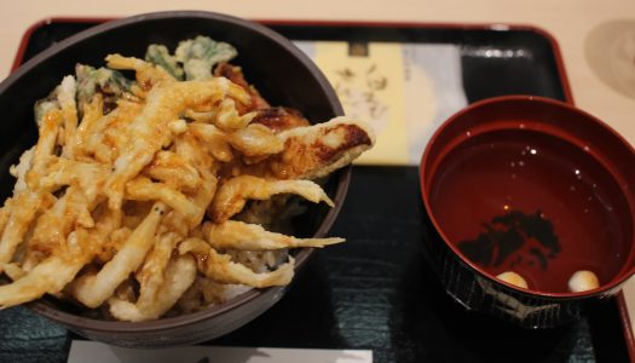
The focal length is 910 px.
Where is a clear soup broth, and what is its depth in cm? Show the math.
Location: (531, 208)
Endpoints: (432, 172), (628, 245)
Span in pixels = sqrt((628 - 432)^2 + (245 - 172)^2) = 209 px
Actual span ≈ 9.3 cm
Depth = focal length * actual span / span in pixels = 910 * 9.3 / 209 = 40.5 cm
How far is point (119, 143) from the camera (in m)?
0.342
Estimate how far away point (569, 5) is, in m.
0.506
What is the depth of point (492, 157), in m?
0.416
